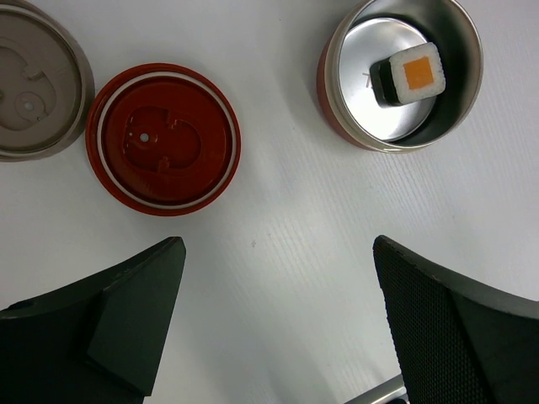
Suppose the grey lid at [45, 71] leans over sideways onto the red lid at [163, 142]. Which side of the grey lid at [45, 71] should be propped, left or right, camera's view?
right
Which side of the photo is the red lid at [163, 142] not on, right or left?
right
